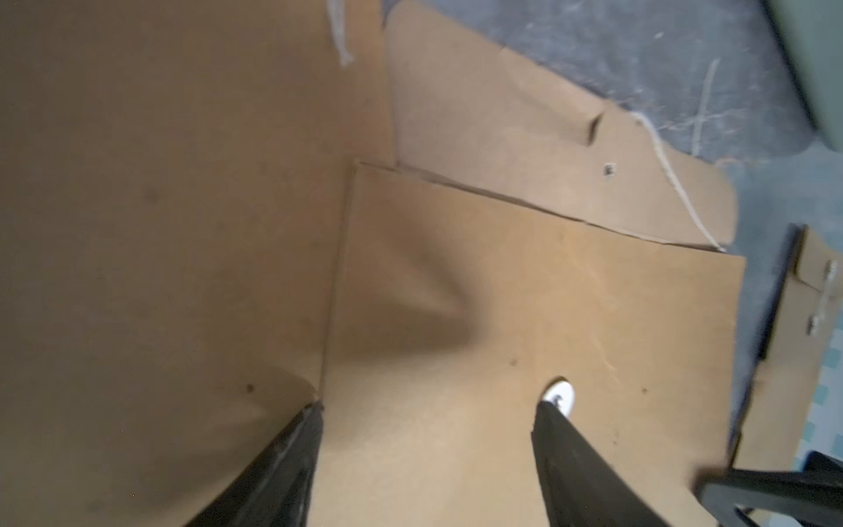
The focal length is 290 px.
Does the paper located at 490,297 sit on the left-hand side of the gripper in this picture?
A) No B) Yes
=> A
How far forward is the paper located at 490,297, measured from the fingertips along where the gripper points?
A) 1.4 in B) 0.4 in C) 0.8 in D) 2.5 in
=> A
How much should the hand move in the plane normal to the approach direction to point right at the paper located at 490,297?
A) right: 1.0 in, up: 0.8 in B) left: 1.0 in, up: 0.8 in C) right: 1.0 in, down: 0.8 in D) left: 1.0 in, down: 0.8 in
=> A
